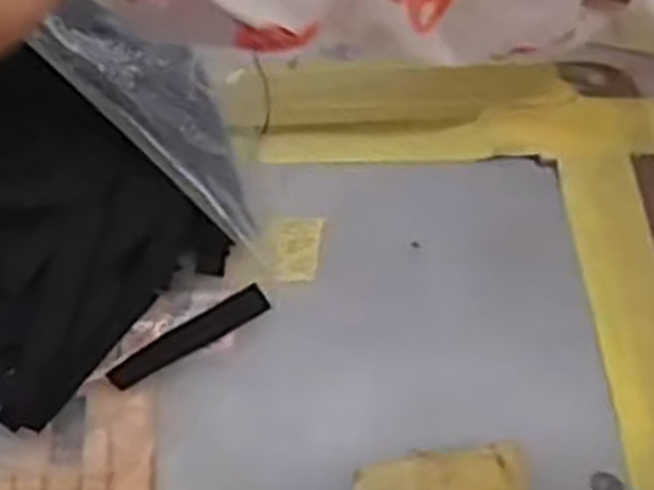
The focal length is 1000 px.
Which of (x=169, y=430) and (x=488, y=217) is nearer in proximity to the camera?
(x=169, y=430)

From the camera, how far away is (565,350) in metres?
0.314

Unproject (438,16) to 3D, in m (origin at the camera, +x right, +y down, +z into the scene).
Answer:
(0.032, -0.066, 0.308)

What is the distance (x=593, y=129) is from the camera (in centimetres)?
35.9

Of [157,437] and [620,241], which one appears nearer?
[157,437]

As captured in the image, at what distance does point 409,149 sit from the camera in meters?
0.351

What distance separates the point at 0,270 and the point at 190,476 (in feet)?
0.285

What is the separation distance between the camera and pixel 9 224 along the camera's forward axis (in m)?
0.301

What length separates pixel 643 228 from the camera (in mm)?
338

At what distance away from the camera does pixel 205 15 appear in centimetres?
26.7

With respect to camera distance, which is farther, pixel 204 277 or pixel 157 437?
pixel 204 277

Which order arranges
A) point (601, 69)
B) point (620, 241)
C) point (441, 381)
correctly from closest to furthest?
point (441, 381), point (620, 241), point (601, 69)

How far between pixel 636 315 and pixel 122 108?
0.170 meters

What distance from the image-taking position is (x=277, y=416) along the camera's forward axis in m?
0.290

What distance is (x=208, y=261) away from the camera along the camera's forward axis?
1.018 feet

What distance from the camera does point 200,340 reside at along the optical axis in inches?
11.62

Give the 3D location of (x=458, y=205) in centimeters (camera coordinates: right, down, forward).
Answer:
(4.2, -1.2, 34.0)

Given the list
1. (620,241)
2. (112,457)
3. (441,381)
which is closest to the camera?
(112,457)

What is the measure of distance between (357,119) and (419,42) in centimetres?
5.4

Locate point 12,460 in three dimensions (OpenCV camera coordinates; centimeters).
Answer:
(-8.9, 6.1, 27.2)

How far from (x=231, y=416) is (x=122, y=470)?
0.035 metres

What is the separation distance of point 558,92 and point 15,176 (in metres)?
0.188

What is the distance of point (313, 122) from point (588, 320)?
4.39 inches
